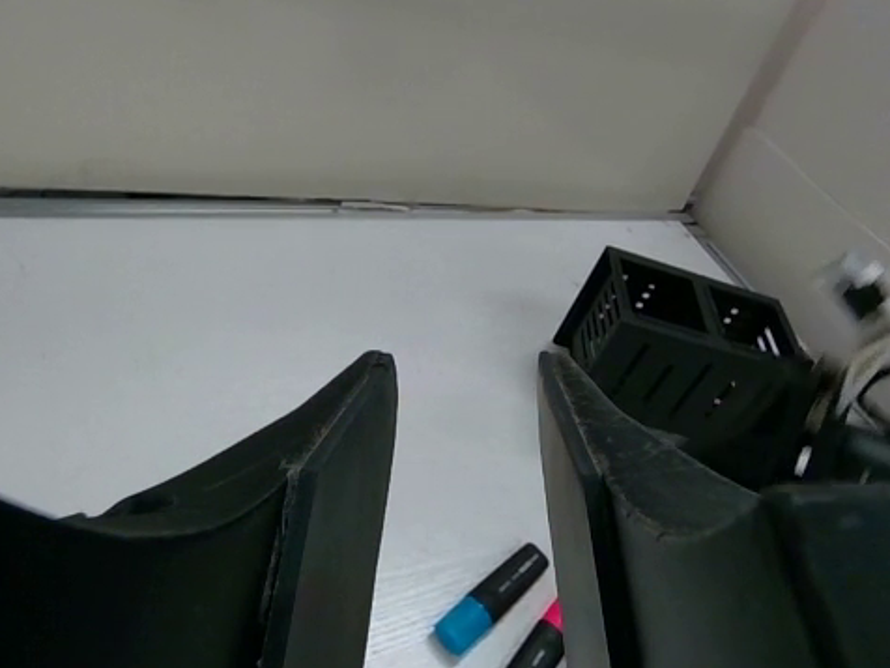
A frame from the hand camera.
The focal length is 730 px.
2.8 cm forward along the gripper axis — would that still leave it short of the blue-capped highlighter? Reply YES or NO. YES
